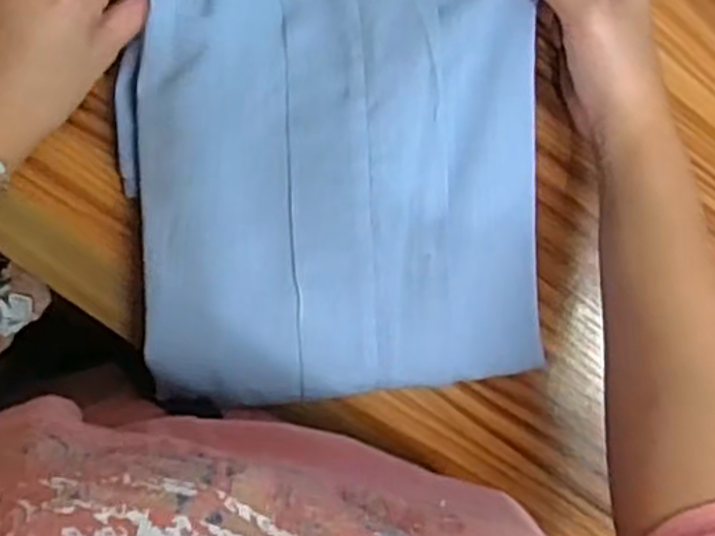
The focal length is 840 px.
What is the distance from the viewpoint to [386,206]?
0.428 metres

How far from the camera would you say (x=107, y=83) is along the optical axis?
1.403ft

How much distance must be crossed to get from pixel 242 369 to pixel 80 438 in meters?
0.148

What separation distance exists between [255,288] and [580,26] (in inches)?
8.00

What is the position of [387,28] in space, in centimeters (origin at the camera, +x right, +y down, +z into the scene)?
(1.5, -12.2, 41.7)

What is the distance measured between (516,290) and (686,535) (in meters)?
0.142

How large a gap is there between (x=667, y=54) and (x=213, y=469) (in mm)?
359

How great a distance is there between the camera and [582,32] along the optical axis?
0.400 meters

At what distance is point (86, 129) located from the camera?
1.422ft

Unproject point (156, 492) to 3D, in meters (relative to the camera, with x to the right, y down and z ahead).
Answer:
(-0.060, 0.065, 0.256)

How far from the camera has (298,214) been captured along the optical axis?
0.423m

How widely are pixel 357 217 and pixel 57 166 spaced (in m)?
0.162

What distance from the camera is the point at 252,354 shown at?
43.1 cm

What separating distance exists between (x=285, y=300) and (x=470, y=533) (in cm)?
17.7

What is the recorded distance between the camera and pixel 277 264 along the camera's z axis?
424 mm

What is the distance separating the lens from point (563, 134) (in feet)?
1.593

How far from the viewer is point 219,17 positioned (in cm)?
40.5

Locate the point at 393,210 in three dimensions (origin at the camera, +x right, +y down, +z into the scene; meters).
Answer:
(0.017, -0.031, 0.429)
